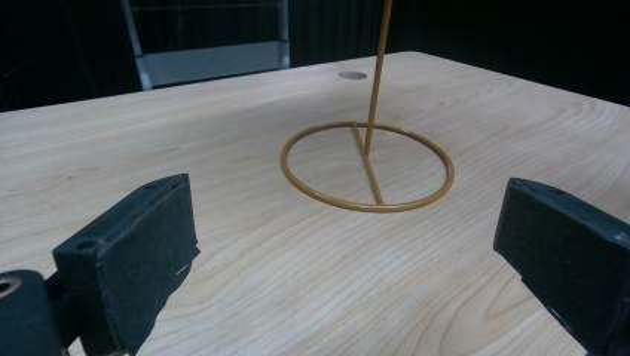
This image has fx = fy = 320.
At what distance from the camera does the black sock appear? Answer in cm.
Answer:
I'd need a view that shows the black sock, and this one doesn't.
